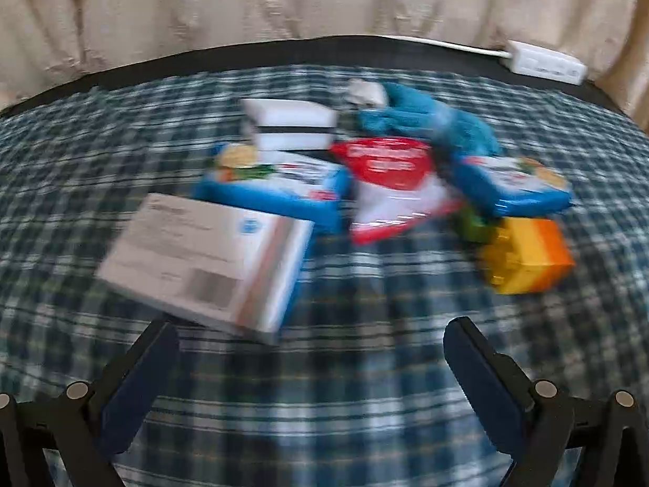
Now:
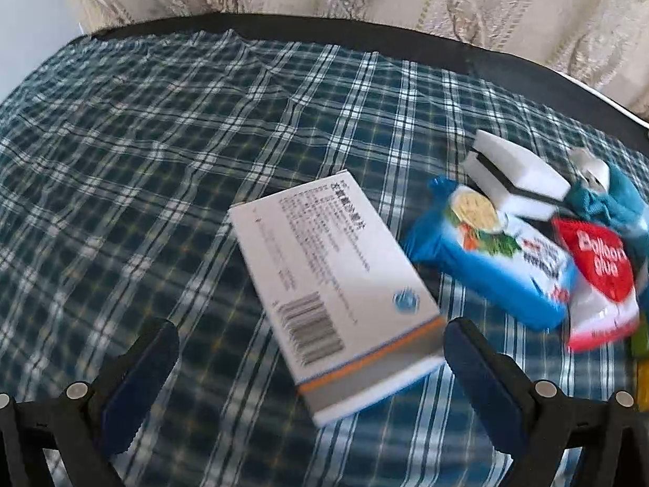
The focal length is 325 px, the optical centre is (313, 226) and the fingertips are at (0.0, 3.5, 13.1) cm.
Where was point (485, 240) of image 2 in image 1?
[243, 173]
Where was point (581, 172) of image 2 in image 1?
[351, 99]
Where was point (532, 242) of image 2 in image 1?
[293, 164]
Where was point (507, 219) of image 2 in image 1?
[267, 154]
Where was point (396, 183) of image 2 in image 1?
[195, 161]
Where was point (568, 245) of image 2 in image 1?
[345, 158]
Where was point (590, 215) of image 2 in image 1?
[382, 132]
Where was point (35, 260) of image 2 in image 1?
out of view
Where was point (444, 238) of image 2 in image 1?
[207, 181]
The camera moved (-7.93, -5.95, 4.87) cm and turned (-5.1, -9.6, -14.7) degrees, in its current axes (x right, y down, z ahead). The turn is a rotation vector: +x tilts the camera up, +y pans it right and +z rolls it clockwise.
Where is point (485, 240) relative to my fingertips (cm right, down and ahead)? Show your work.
Match in image 1: (243, 173)
Lens distortion: too large to triangulate
Depth by eye ≈ 13.7 cm
Right of the camera ≈ 8.0 cm
Down from the camera ≈ 0.6 cm
From the fingertips = (right, down, depth) - fingertips = (8.0, 0.6, 13.7) - (0.0, 3.5, 13.1) = (8.0, -2.9, 0.6) cm
If I closed now, would that point be between the fingertips? no
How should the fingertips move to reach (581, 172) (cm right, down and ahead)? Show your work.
Match in image 1: (351, 99)
Lens distortion: too large to triangulate
Depth by eye ≈ 14.6 cm
Right of the camera ≈ 16.3 cm
Down from the camera ≈ -3.3 cm
From the fingertips = (right, down, depth) - fingertips = (16.3, -3.3, 14.6) - (0.0, 3.5, 13.1) = (16.3, -6.8, 1.5) cm
If I closed now, would that point be between the fingertips? no
